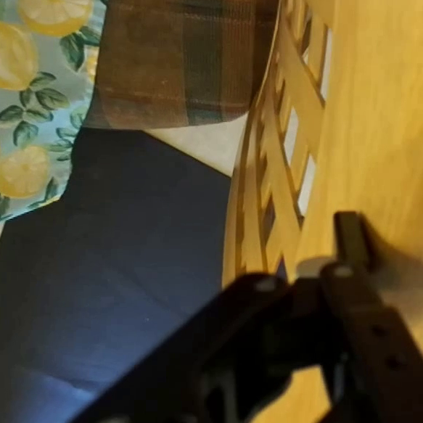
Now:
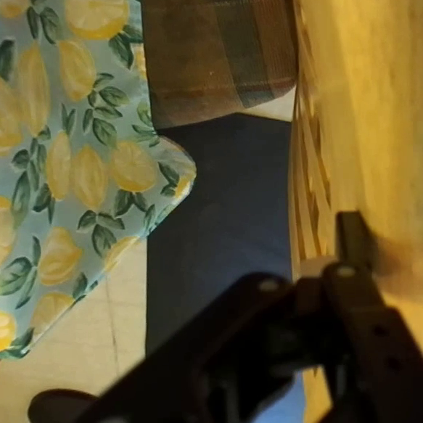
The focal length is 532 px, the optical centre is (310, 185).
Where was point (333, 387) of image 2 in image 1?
on the gripper
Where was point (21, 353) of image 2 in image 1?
out of view
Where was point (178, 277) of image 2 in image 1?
[23, 278]
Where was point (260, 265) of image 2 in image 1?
[115, 290]
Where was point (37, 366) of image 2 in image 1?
out of view
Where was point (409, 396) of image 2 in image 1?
on the gripper
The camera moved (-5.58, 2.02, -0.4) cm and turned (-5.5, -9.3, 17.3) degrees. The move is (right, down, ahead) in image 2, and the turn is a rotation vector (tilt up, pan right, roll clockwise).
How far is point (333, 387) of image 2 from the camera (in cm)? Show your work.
In image 1: it moves with the camera, so can't triangulate
Depth by eye ≈ 11.6 cm
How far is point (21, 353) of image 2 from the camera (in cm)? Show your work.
In image 1: out of view, so can't triangulate
Depth by eye ≈ 56.1 cm
